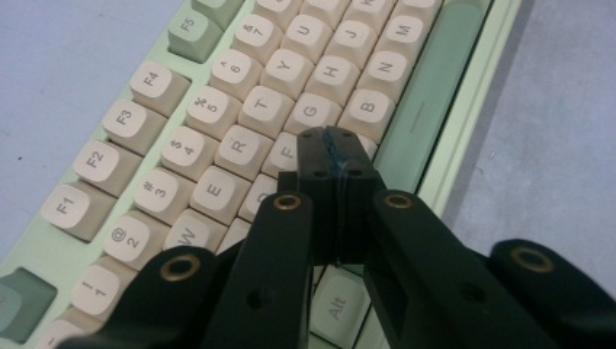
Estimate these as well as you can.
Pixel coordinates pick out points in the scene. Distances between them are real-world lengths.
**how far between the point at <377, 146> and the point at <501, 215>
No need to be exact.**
0.06 m

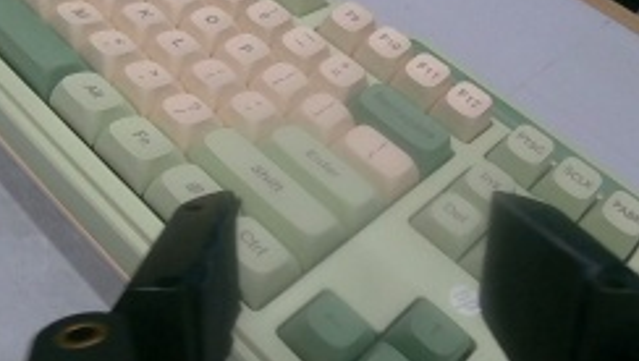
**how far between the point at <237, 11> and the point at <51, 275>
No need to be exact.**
0.12 m

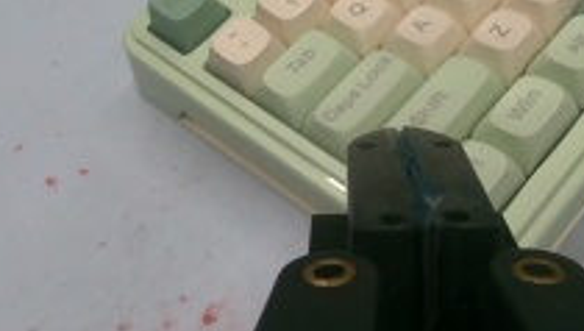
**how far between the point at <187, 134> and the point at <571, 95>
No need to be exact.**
0.12 m

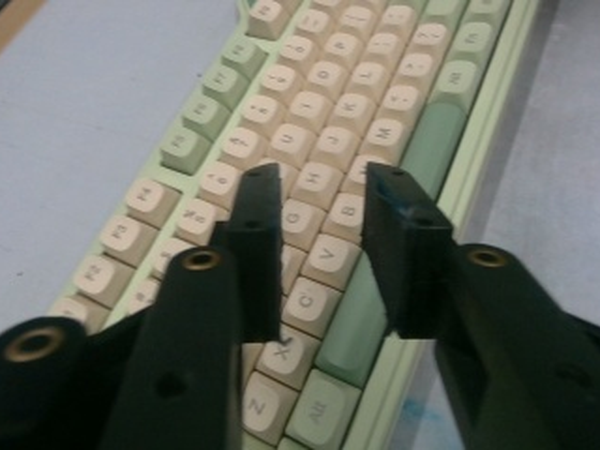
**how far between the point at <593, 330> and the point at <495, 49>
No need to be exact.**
0.15 m

